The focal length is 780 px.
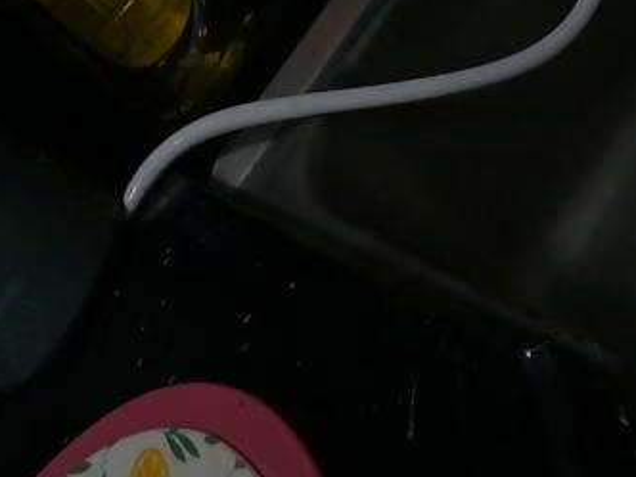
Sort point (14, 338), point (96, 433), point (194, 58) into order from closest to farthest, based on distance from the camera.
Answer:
point (96, 433) < point (14, 338) < point (194, 58)

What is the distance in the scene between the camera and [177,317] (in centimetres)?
28.5

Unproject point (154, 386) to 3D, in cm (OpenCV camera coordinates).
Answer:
(-5.5, 5.0, 26.7)

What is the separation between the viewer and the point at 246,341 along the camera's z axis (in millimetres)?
241

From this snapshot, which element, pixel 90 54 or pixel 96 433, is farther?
pixel 90 54

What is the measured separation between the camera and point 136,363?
0.286 metres

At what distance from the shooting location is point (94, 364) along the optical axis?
1.023ft

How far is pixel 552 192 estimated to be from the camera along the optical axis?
42.2cm

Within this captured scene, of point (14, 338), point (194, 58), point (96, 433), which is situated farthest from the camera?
point (194, 58)

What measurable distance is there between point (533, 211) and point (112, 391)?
247 millimetres

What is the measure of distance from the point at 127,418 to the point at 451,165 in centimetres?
22.7

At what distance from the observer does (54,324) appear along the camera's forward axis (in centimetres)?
33.8

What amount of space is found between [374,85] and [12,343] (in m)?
0.198

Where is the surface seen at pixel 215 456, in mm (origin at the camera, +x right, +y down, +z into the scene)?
(-24, 53, 188)

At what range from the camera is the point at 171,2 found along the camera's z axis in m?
0.389

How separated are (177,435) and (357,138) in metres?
0.195

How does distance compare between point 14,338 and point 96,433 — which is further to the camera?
point 14,338

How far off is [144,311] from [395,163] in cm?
14.4

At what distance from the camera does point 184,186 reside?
0.358m

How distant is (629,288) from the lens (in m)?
0.391

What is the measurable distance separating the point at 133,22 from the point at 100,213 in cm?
10.0

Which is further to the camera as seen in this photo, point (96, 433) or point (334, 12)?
point (334, 12)

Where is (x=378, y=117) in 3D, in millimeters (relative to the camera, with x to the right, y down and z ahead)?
(30, -59, 374)
